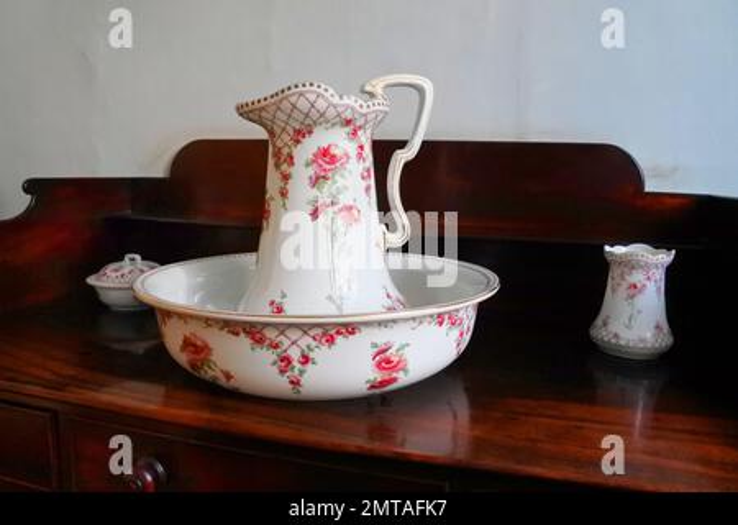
What length does the small ceramic vase located at (633, 304) have?
133 mm

How long is the pitcher handle located at (404, 151) in reality?
194 mm

Can you estimate how far the dresser drawer located at (209, 465) is from the small lidded dish located at (120, 283)?
444 mm

The white ceramic pitcher located at (328, 200) and the small ceramic vase located at (633, 304): distance?
378 mm

Tell me: the small lidded dish located at (120, 283) or the dresser drawer located at (209, 465), which is nearer the camera?
the dresser drawer

